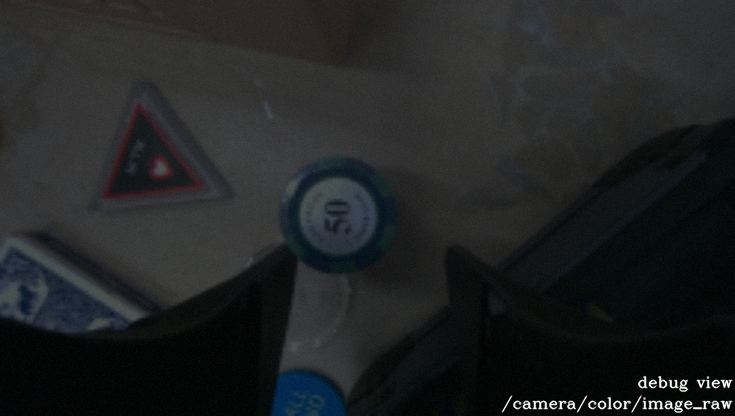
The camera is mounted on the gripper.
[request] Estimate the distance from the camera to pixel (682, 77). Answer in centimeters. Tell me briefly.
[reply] Close to 18.1 centimetres.
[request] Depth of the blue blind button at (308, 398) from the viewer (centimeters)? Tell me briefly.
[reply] Around 19.7 centimetres.
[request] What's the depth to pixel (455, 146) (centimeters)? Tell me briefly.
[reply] Somewhere near 18.8 centimetres.
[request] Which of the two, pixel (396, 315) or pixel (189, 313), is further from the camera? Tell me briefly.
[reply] pixel (396, 315)
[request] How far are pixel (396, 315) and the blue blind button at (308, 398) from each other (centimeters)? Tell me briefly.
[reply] Roughly 6.3 centimetres.
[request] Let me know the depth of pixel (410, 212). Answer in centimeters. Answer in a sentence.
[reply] It's 19.2 centimetres away.
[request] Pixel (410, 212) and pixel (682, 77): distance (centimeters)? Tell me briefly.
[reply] ~14.8 centimetres
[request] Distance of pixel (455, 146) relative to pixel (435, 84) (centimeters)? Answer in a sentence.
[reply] I'd say 3.2 centimetres.
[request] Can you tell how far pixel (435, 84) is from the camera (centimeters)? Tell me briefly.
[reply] Close to 18.6 centimetres.
